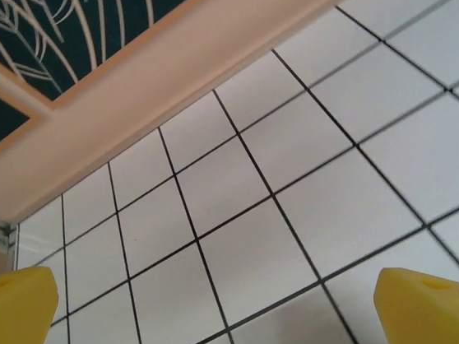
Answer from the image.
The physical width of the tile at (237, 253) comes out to 9.3 centimetres.
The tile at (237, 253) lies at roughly 33.8 centimetres from the camera.
